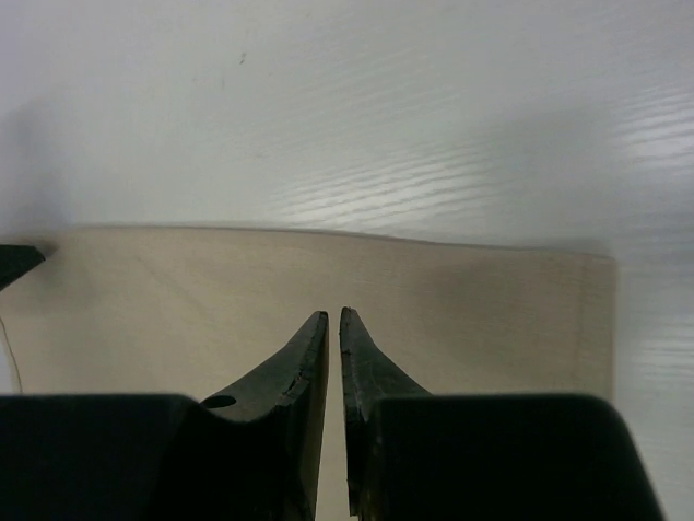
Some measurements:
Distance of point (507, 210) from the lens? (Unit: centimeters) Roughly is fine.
Roughly 18 centimeters
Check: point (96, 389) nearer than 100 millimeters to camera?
No
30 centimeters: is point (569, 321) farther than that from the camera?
No
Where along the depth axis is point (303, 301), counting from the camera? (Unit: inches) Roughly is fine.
Roughly 10 inches
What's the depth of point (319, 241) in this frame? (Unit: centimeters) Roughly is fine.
Roughly 23 centimeters
